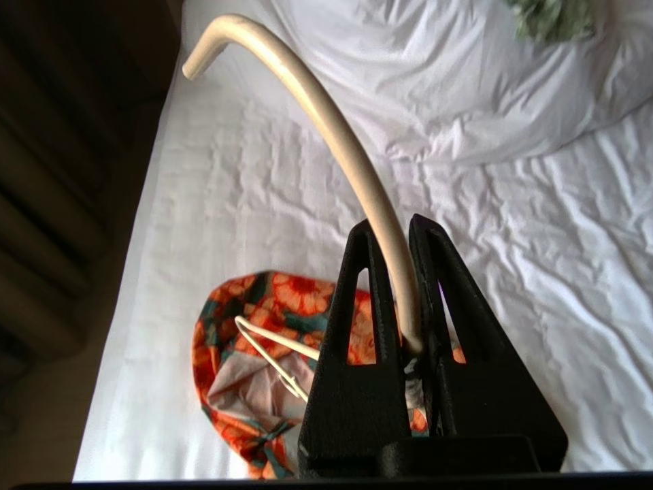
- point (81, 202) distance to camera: 159.9 centimetres.
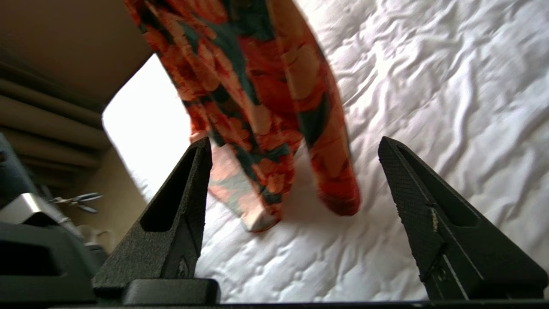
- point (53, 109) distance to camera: 136.0 centimetres.
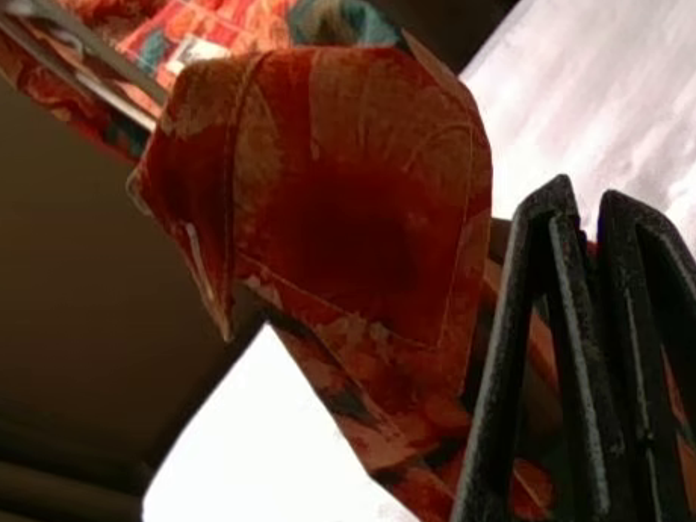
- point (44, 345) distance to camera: 182.9 centimetres.
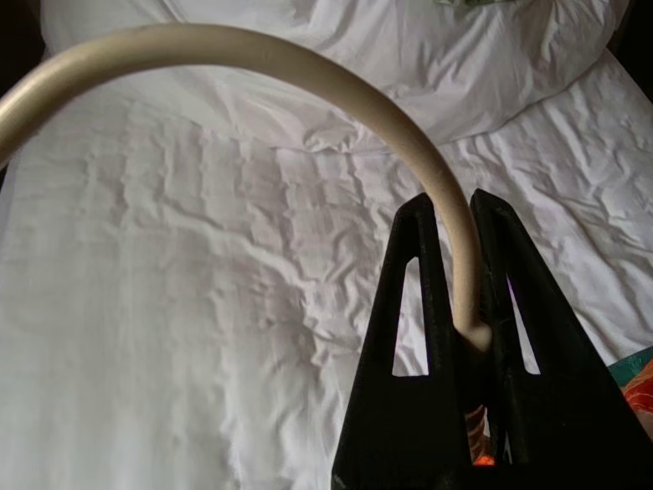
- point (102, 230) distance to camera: 90.6 centimetres.
